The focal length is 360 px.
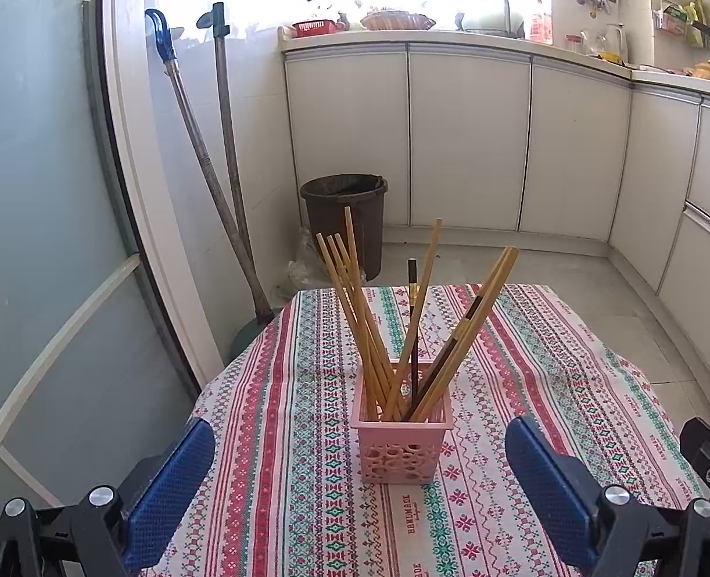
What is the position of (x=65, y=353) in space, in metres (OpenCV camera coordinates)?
(-0.258, 0.050, 0.238)

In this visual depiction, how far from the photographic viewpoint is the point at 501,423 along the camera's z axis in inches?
13.77

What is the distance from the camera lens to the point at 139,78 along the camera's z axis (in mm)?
296

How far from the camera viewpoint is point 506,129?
3.350ft

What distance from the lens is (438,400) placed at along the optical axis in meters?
0.273

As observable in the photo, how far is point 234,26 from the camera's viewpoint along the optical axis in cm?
67.1

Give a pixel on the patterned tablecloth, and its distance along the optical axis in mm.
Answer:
[304,552], 244 mm

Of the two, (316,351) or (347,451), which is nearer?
(347,451)

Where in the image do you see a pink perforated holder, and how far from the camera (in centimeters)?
[401, 446], 26.1 centimeters

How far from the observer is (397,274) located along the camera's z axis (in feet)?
3.767

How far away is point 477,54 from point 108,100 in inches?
41.51

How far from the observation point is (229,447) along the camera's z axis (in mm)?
345

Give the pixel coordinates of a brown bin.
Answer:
(345, 215)

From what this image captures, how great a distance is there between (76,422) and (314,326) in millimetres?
351

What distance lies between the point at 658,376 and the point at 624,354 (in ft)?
0.398

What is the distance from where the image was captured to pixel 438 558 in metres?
0.233

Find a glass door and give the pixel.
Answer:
[2, 233]

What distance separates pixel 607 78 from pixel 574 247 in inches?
26.71

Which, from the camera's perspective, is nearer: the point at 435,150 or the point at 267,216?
the point at 267,216

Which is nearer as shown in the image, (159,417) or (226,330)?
(159,417)

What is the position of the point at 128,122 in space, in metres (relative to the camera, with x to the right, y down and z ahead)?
(-0.238, -0.182, 0.294)
